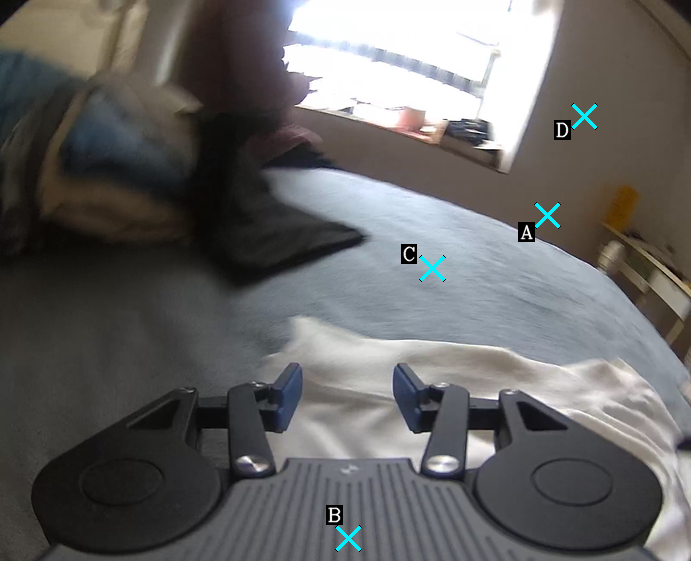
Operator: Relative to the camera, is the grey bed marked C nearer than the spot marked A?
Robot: yes
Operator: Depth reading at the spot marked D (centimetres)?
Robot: approx. 115.6cm
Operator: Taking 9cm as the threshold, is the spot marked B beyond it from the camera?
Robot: no
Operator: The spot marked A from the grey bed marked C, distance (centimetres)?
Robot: approx. 146.4cm
